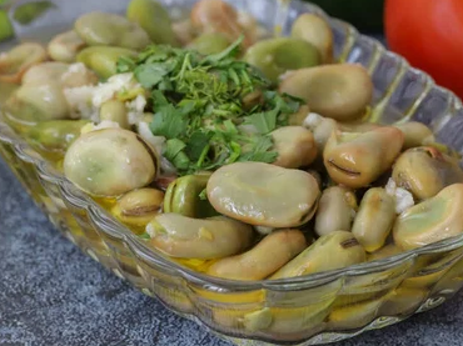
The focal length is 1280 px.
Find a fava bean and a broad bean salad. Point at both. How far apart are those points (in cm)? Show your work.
Fava bean: pixel (263, 194), depth ≈ 25.7 cm
Broad bean salad: pixel (234, 143), depth ≈ 27.6 cm
Offset in the image plane ≈ 1.2 cm
Depth offset = 27.6 - 25.7 = 1.9 cm
Distance = sqrt(offset in the image plane^2 + depth offset^2) = sqrt(1.2^2 + 1.9^2) = 2.2 cm
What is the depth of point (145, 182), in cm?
27.4
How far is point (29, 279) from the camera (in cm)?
29.2
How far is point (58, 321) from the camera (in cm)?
27.9
